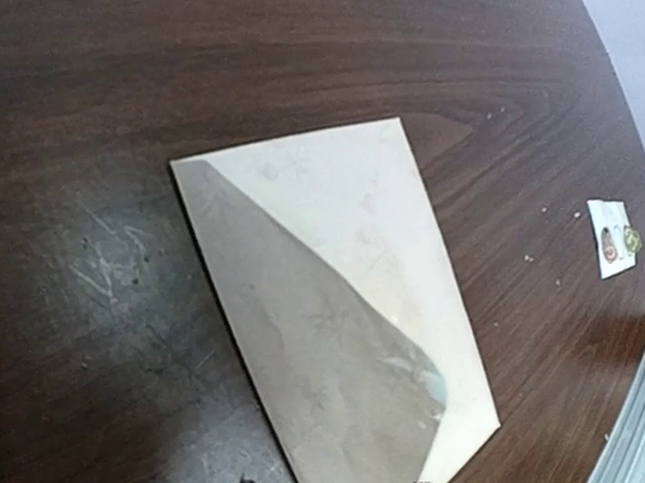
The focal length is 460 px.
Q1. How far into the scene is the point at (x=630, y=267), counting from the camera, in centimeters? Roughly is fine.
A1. Around 39cm.

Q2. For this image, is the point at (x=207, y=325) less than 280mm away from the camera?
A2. Yes.

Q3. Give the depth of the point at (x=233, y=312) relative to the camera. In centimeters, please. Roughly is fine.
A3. Around 14cm.

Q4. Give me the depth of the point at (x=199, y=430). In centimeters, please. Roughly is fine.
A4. Around 13cm.

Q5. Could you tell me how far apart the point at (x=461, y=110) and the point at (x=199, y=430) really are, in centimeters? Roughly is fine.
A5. Around 21cm.

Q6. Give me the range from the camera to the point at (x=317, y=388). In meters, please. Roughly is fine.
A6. Around 0.15m.

